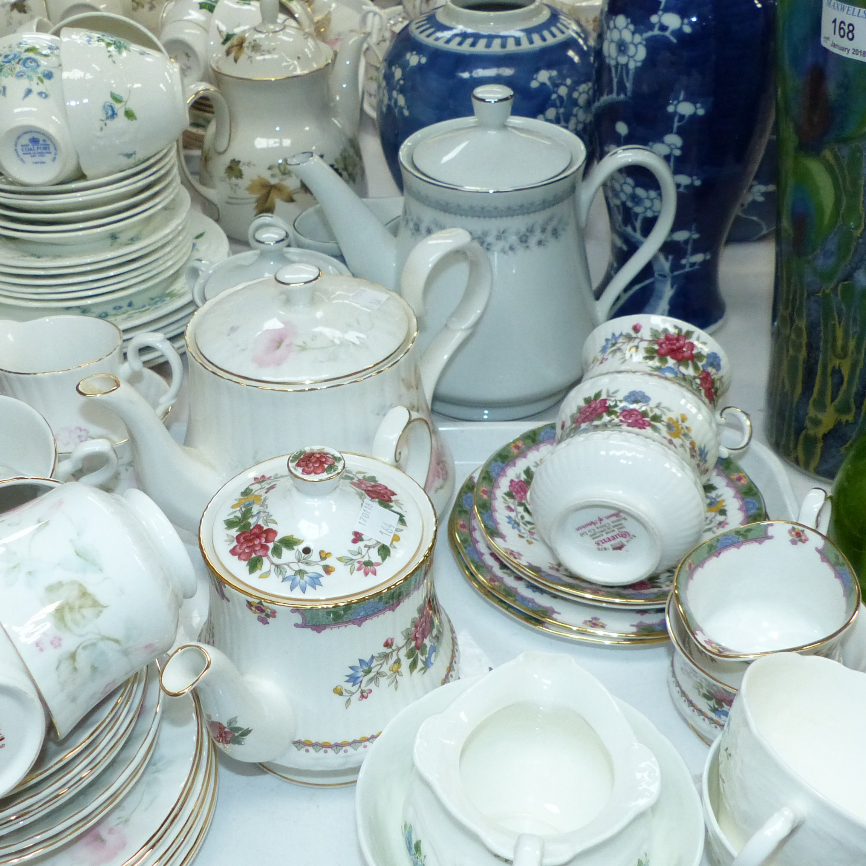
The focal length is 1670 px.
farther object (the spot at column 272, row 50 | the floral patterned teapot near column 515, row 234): spot at column 272, row 50
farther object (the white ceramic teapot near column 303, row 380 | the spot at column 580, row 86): spot at column 580, row 86
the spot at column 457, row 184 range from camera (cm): 81.9
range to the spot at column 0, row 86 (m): 0.852
